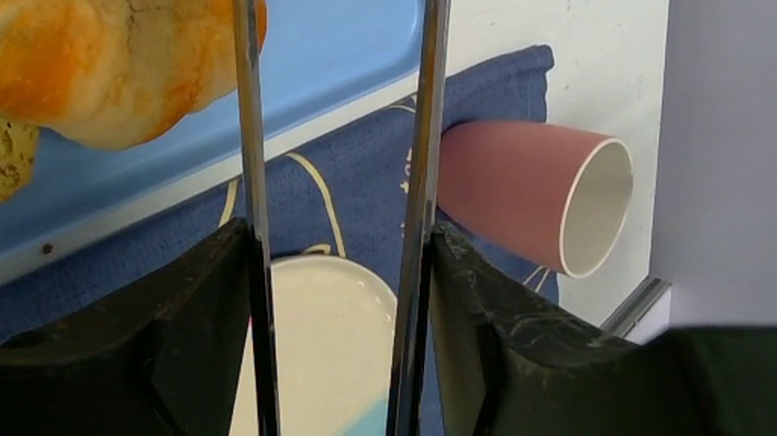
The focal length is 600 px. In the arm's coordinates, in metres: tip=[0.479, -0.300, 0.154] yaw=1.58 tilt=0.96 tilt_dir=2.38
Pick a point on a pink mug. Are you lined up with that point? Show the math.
Pink mug: at (526, 194)
Going straight down, the gripper lands at: (123, 148)
Error right in the picture: about 0.184 m
Error up in the picture: about -0.043 m
Picture right, in the arm's axes = (cos(yaw), sin(yaw)) = (cos(1.58), sin(1.58)) = (-0.009, 1.000)
Picture up, in the arm's axes = (-sin(yaw), cos(yaw)) = (-1.000, -0.009)
Move = error right * picture right + error up * picture up = 0.184 * (-0.009, 1.000) + (-0.043) * (-1.000, -0.009) = (0.041, 0.184) m
New position = tip + move = (0.479, -0.300) + (0.041, 0.184) = (0.520, -0.116) m
Distance to move = sqrt(0.041^2 + 0.184^2) = 0.189 m
Lined up (within 0.02 m)? 0.189 >= 0.02, so no
